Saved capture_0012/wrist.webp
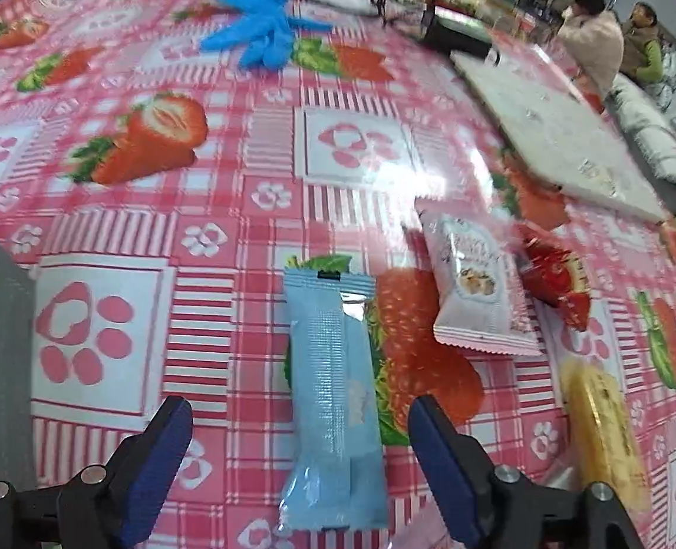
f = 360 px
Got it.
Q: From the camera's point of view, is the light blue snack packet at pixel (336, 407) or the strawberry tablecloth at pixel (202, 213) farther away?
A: The strawberry tablecloth is more distant.
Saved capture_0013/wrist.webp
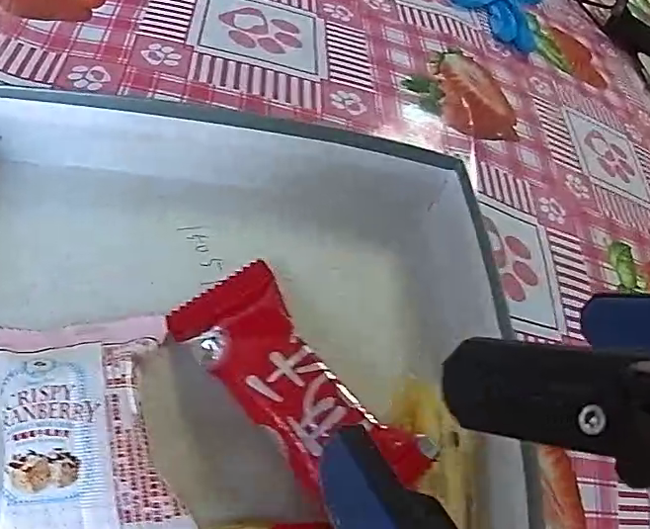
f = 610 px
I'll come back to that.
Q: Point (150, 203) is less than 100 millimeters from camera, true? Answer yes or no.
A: no
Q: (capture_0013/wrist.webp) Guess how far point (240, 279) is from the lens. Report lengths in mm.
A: 201 millimeters, roughly.
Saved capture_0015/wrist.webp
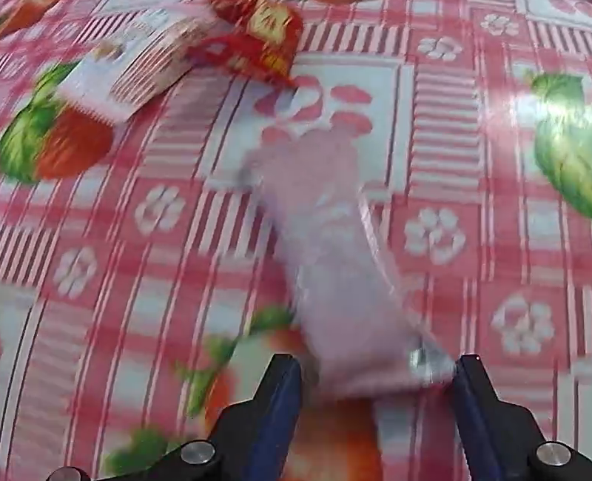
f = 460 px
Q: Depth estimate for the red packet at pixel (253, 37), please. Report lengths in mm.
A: I'd say 161 millimeters.
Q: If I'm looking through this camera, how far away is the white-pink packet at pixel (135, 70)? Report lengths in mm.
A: Around 178 millimeters.
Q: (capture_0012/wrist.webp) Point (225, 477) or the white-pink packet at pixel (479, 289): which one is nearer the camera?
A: Point (225, 477), it seems.
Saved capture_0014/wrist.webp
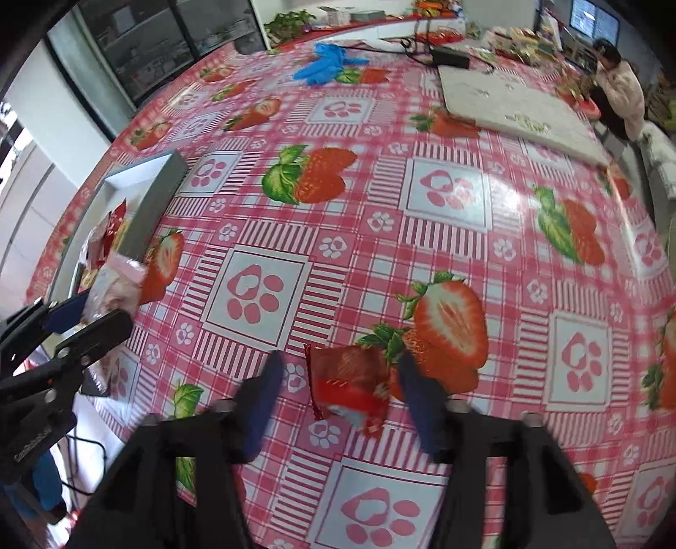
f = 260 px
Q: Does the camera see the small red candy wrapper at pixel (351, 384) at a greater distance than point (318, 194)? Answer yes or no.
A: no
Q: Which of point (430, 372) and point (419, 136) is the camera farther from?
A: point (419, 136)
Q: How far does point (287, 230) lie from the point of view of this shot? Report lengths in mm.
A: Its depth is about 197 millimeters.
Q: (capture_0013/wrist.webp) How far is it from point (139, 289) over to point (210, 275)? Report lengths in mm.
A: It's about 27 millimeters.
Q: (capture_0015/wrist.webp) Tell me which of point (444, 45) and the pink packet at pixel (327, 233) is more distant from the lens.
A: I'd go with point (444, 45).
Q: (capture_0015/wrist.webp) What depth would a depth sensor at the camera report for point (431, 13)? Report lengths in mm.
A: About 195 millimeters from the camera.
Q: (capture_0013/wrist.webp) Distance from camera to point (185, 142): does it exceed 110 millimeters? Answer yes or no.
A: yes
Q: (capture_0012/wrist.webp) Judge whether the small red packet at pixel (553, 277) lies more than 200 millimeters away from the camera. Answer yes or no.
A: no
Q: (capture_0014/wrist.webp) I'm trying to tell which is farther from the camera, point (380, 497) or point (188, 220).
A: That would be point (188, 220).
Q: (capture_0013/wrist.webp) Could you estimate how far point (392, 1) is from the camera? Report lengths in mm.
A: Somewhere near 393 millimeters.
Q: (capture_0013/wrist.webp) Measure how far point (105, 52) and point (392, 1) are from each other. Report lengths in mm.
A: I'd say 214 millimeters.
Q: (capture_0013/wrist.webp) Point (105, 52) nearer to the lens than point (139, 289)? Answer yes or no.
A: no
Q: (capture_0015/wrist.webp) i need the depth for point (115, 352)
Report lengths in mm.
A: The camera is 139 millimeters from point (115, 352).
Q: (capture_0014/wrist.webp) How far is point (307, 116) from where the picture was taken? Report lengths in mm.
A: Roughly 262 millimeters from the viewpoint.
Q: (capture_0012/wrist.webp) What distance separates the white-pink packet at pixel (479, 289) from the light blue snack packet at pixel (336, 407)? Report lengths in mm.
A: I'd say 77 millimeters.
